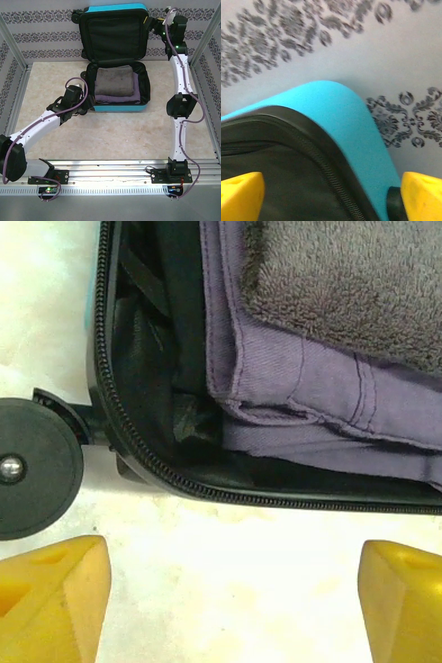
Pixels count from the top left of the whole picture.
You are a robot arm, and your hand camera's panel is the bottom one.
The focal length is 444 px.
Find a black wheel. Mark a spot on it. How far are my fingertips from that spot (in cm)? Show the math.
Where the fingertips would meet: pixel (234, 560), depth: about 9.4 cm
Black wheel: pixel (4, 468), depth: about 17.6 cm
Ahead = object depth - fingertip depth = 17.6 - 9.4 = 8.2 cm
Right of the fingertips: about -9.1 cm
Down from the fingertips: about -0.6 cm
Total distance = sqrt(ahead^2 + right^2 + down^2) = sqrt(8.2^2 + (-9.1)^2 + (-0.6)^2) = 12.3 cm
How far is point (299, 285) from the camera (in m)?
0.175
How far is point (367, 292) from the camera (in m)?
0.183
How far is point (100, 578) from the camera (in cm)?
8.9
